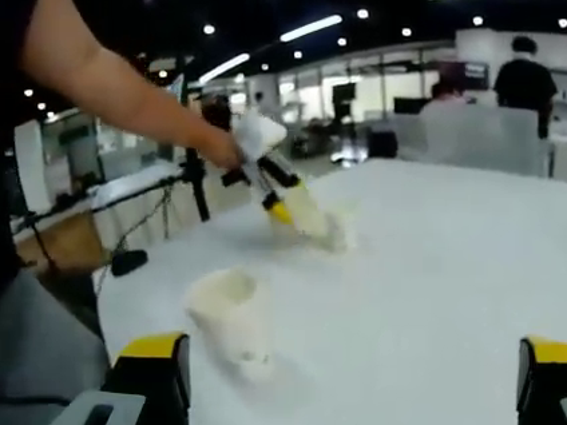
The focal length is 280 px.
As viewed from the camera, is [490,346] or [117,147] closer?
[490,346]

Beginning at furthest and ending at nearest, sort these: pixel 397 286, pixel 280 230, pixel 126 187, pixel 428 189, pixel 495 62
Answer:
pixel 495 62, pixel 428 189, pixel 126 187, pixel 280 230, pixel 397 286

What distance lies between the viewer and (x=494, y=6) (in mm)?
2625

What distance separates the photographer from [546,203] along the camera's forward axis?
494 millimetres

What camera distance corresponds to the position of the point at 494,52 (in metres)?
3.168

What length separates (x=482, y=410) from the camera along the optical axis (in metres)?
0.153

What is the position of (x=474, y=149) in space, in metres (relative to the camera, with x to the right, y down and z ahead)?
(0.736, -0.261, 0.909)

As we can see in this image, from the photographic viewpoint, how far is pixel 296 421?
0.203 metres

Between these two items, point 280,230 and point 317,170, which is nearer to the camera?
point 280,230

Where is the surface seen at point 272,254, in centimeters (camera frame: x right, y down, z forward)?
(-2.2, 7.8, 52.3)

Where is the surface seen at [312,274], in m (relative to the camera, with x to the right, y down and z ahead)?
(0.044, 0.098, 0.436)

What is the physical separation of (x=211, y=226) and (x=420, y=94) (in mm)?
5155

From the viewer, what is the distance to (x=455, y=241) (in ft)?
1.434

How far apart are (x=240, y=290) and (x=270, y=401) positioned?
0.375 feet

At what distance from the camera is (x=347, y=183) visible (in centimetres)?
90.2

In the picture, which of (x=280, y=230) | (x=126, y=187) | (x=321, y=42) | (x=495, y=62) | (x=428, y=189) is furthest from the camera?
(x=321, y=42)

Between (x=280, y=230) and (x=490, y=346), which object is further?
(x=280, y=230)

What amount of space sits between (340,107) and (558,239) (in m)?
4.977

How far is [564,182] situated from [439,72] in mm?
2314

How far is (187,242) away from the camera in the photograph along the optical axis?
2.120ft

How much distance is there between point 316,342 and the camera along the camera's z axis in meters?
0.297

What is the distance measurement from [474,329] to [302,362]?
0.197 metres

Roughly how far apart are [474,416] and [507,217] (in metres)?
0.495
